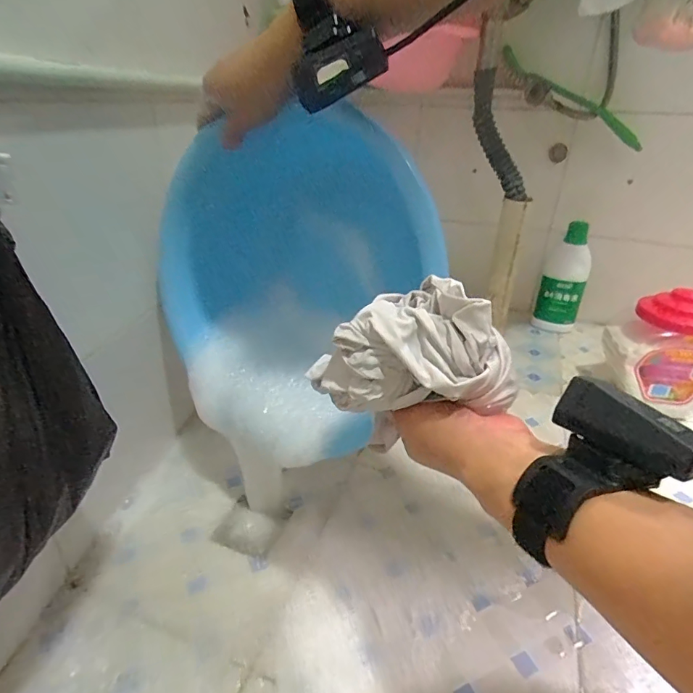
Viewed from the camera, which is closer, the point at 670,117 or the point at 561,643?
the point at 561,643

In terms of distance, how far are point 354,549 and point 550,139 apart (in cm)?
91.1

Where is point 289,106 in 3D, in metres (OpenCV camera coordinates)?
(-0.056, -0.236, 0.440)

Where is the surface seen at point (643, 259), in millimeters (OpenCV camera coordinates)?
(645, -190, 971)

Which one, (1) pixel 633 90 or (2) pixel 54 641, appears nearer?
(2) pixel 54 641

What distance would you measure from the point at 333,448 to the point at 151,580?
0.862 feet

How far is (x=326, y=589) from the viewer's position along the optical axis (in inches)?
19.79

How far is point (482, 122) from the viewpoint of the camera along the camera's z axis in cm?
78.2

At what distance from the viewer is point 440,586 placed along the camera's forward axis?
0.50 m

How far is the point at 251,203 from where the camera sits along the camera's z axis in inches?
21.32

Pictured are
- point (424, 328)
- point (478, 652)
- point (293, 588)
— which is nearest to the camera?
point (424, 328)

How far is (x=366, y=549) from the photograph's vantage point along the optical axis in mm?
554

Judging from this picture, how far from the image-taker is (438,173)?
3.343 ft

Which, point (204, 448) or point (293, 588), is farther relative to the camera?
point (204, 448)

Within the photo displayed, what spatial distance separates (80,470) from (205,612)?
22.6cm

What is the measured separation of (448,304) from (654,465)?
15.3cm

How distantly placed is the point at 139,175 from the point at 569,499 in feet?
1.88

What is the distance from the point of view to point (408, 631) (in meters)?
0.46

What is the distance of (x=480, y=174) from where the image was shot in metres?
1.04

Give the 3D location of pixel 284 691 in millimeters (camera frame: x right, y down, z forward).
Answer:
(-57, 319, 414)

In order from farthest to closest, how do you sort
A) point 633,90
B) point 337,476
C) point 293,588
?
1. point 633,90
2. point 337,476
3. point 293,588

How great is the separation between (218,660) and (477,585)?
285 mm

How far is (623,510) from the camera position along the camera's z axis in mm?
211
